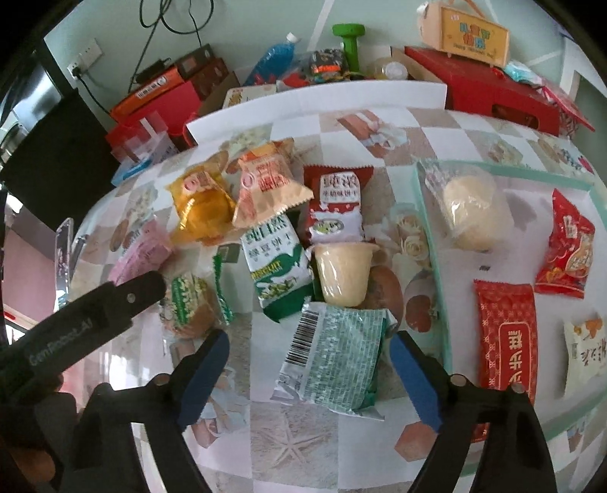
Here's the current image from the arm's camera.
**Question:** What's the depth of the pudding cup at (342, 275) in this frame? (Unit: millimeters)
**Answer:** 137 mm

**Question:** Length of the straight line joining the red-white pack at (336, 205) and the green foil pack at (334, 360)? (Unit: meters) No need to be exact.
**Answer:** 0.11 m

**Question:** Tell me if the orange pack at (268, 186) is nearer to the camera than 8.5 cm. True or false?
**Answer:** false

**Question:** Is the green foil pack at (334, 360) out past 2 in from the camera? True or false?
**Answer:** true

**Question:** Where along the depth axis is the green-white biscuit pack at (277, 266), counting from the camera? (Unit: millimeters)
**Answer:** 154 mm

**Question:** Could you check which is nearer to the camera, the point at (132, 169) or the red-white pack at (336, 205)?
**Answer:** the red-white pack at (336, 205)

